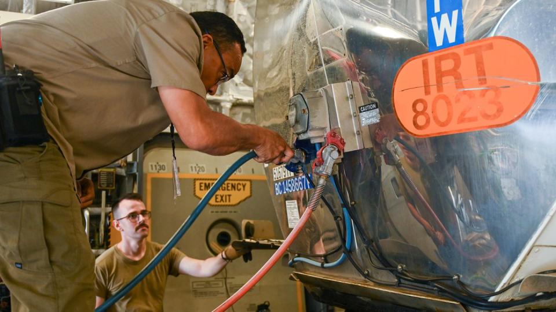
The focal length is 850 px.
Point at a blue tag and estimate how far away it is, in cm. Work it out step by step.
Pixel: (292, 185)
Edge pixels: (274, 189), (308, 182)
Apparent size = √((308 − 274)² + (189 − 182)²) = 35 px
Physical size ≈ 10.4 cm
Depth = focal length × physical size / apparent size = 850 × 10.4 / 35 = 252.6 cm
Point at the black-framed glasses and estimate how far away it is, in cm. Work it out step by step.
Pixel: (223, 64)
Edge pixels: (206, 30), (226, 81)
Apparent size = √((226 − 206)² + (81 − 30)²) = 55 px
Physical size ≈ 14.7 cm
Depth = focal length × physical size / apparent size = 850 × 14.7 / 55 = 227.2 cm
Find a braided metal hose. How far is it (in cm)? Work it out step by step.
Pixel: (317, 193)
Edge pixels: (310, 208), (324, 175)
Apparent size = √((324 − 310)² + (208 − 175)²) = 36 px
Physical size ≈ 9.0 cm
Depth = focal length × physical size / apparent size = 850 × 9.0 / 36 = 212.5 cm
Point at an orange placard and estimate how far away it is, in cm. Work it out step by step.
Pixel: (466, 87)
Edge pixels: (394, 104), (538, 70)
Apparent size = √((538 − 394)² + (104 − 70)²) = 148 px
Physical size ≈ 32.8 cm
Depth = focal length × physical size / apparent size = 850 × 32.8 / 148 = 188.4 cm
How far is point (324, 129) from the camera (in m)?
2.169
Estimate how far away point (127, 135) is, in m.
2.110
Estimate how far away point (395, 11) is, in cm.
204.2
